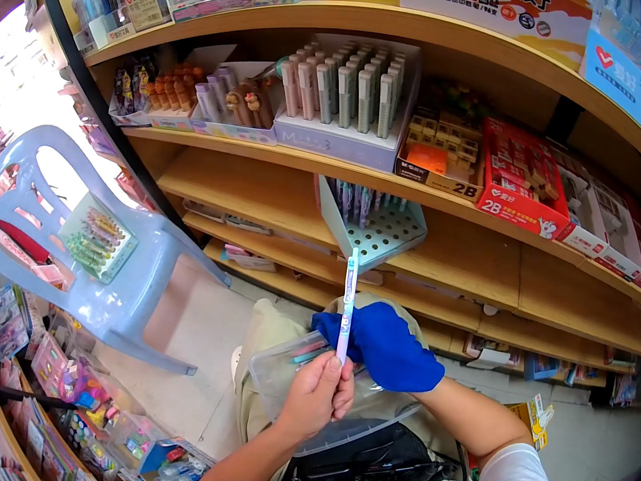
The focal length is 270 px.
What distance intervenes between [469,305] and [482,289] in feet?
0.64

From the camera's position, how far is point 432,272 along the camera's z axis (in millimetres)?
467

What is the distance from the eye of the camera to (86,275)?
1.942ft

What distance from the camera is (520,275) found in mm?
456

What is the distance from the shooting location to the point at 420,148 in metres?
0.31

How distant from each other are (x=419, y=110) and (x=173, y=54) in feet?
1.63

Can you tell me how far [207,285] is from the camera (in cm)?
103.7

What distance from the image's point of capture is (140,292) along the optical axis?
0.54 meters

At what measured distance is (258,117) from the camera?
1.152 feet

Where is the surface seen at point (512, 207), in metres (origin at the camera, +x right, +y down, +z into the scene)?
(0.225, -0.036, 0.259)

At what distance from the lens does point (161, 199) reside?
0.77 metres

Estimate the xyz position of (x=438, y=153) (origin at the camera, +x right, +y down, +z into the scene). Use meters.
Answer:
(0.150, -0.108, 0.307)

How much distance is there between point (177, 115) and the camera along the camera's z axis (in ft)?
1.28

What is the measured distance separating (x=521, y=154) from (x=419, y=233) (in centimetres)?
23.0

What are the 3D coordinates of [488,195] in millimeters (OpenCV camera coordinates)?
(193, -50, 265)

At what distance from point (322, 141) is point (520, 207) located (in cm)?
25.5

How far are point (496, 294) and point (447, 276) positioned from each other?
0.11 m
